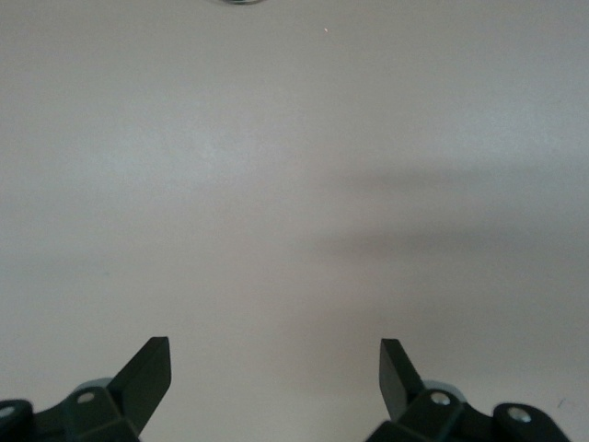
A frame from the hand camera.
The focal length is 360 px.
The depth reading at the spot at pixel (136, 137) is 53.2 cm.
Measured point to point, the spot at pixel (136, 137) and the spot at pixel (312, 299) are 36.4 cm apart.
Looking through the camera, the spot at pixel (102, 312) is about 57.8 cm away.
